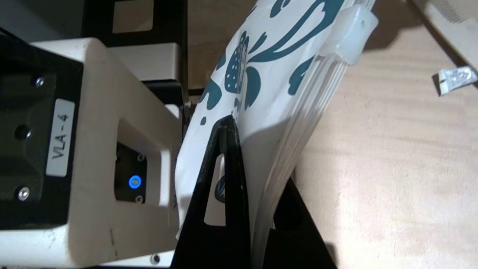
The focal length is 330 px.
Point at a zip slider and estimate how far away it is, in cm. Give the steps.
Position in the image: (354, 35)
Endpoints: (337, 59), (364, 8)
Span in pixels = sqrt((364 - 337)^2 + (59 - 8)^2) = 58 px
Physical span: about 1.2 cm
Distance = focal length * physical span / span in pixels = 330 * 1.2 / 58 = 6.8 cm
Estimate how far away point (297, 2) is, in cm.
10.4
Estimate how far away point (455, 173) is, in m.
0.248
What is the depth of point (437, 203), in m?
0.246
